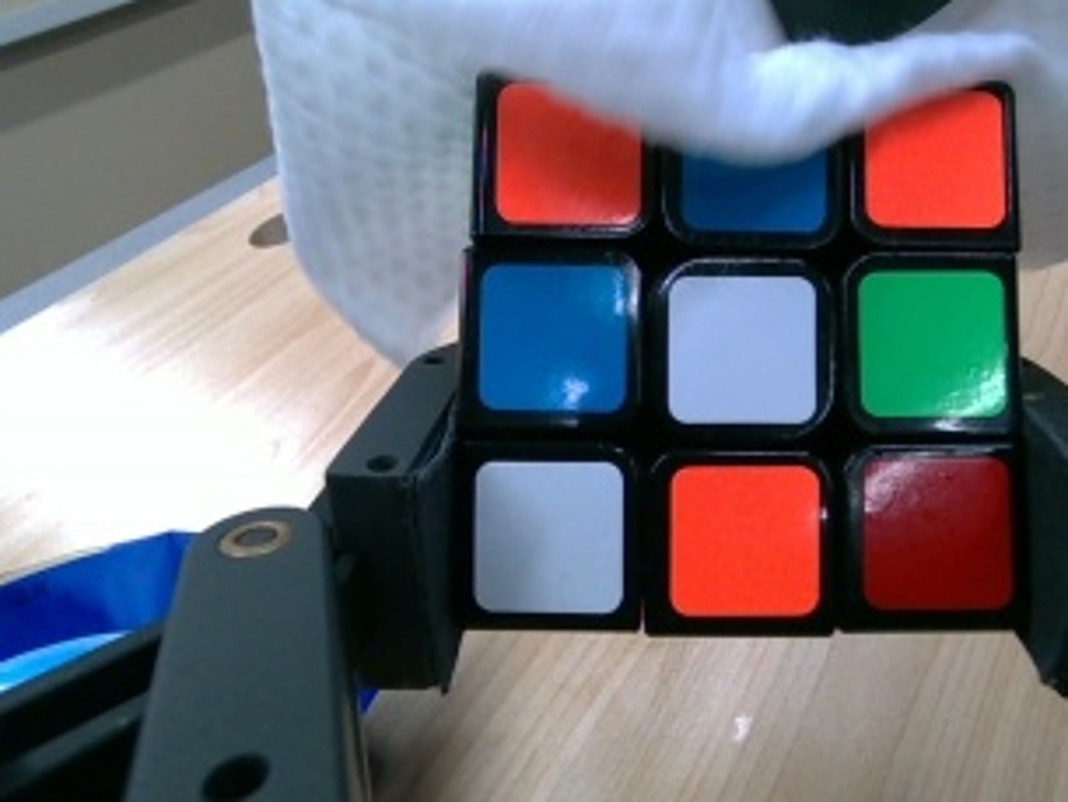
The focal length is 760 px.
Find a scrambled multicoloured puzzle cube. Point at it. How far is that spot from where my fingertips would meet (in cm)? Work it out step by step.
Where the fingertips would meet: at (704, 395), depth ≈ 11.2 cm
Scrambled multicoloured puzzle cube: at (737, 401), depth ≈ 7.9 cm
Ahead = object depth − fingertip depth = 7.9 − 11.2 = -3.3 cm
Right of the fingertips ≈ 0.1 cm
Down from the fingertips ≈ 0.0 cm
Straight-line distance = √(ahead² + right² + down²) = √((-3.3)² + 0.1² + 0.0²) = 3.3 cm
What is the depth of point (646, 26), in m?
0.085
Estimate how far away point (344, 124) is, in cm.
10.9
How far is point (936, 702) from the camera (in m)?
0.163
